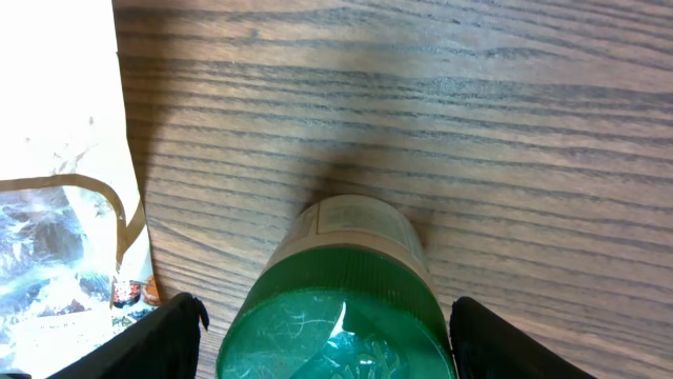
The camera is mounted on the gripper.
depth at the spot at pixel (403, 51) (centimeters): 14.4
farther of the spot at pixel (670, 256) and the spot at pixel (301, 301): spot at pixel (670, 256)
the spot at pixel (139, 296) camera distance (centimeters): 17.5
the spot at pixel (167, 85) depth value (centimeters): 16.0
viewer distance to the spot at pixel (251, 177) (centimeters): 16.6
